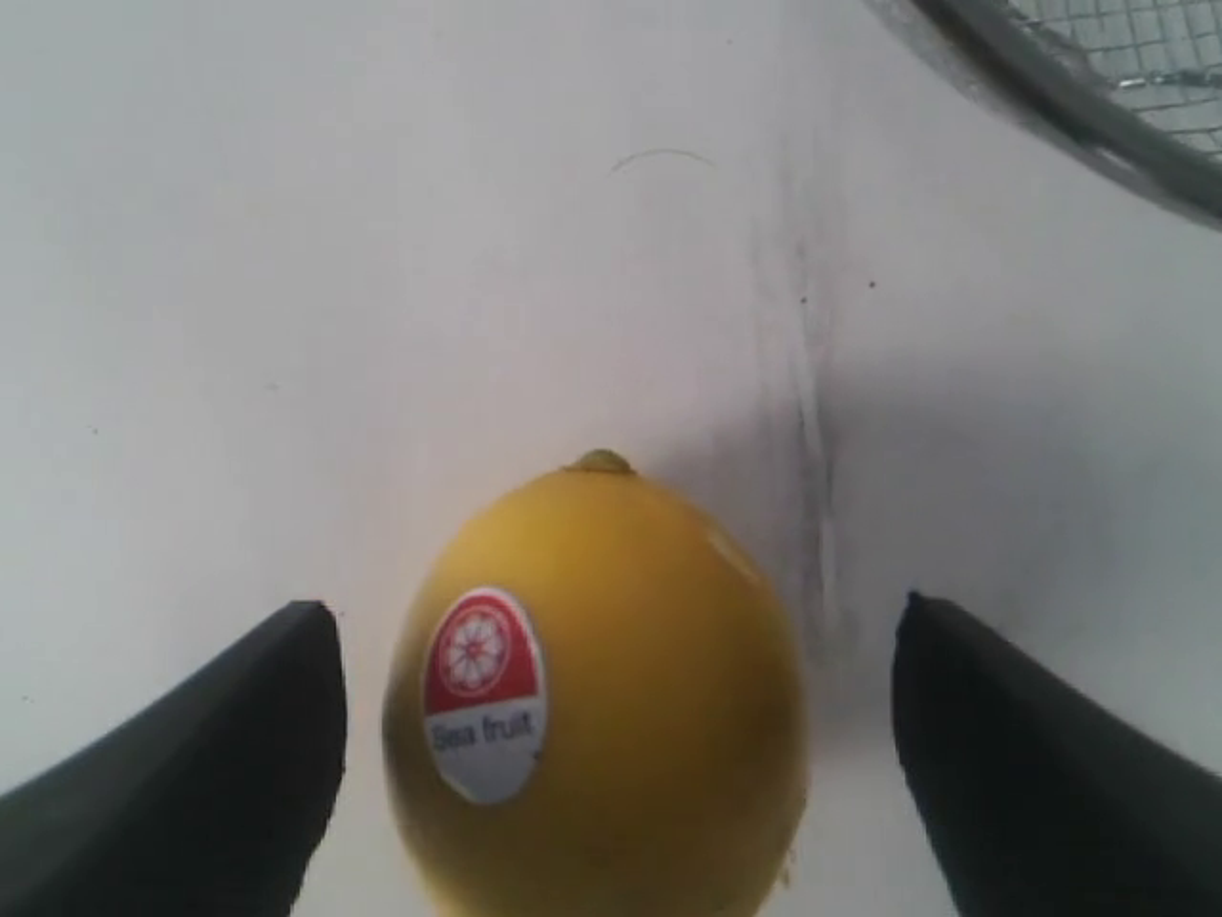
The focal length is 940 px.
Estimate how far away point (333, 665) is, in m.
0.11
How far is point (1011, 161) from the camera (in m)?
0.18
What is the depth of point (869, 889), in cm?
17.2
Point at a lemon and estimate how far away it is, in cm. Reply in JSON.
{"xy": [596, 717], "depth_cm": 10.6}
